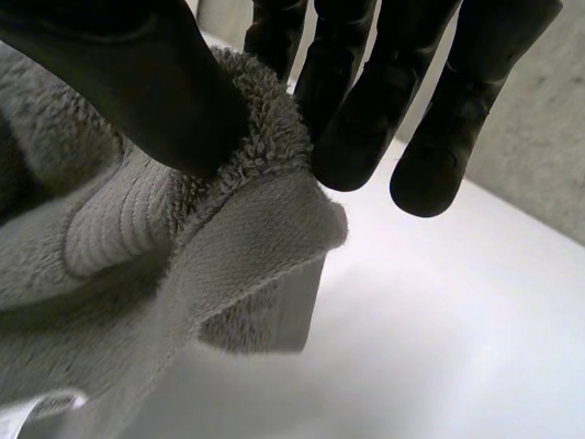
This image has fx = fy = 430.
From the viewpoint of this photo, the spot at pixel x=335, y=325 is 0.336 m away.
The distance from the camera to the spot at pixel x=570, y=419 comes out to 0.329 m.
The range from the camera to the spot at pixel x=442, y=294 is 0.391 m.
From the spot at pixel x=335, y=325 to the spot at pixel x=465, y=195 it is 0.311 m.
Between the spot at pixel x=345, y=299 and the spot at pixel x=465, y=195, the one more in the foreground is the spot at pixel x=345, y=299.
